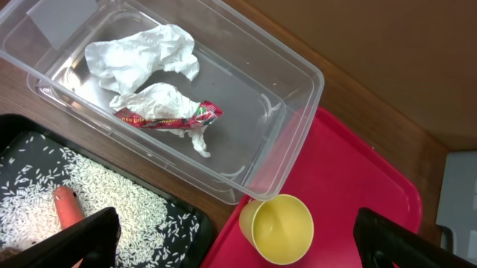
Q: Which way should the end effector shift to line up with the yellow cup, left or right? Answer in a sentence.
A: I'm going with right.
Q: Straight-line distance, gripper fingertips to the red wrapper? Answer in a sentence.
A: It's 22 centimeters.
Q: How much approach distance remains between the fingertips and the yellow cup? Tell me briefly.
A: Roughly 17 centimeters.
